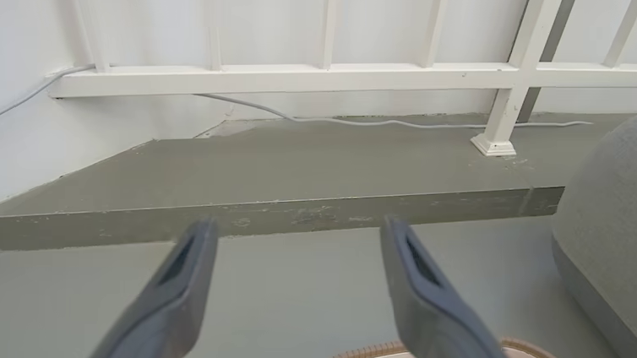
- Depth of the spot at pixel (x=347, y=329) from the viewer? No need to be exact.
- ~23 in
- Range to the white railing seen at (x=328, y=77)? No need to be exact.
- ~29 in
- I'd like the distance from the camera to the spot at pixel (x=246, y=317). No need to be exact.
- ~23 in
- Now find how far the white railing seen at (x=328, y=77) is from the spot at pixel (x=517, y=210). No need to be exact.
- ~18 in
